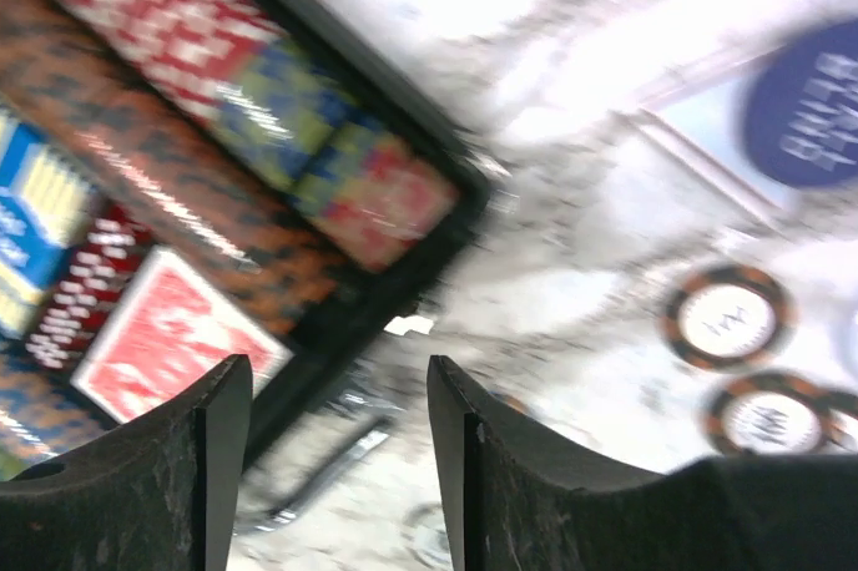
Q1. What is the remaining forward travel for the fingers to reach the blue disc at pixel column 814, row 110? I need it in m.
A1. 0.069 meters

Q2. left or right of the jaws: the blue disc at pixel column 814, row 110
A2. right

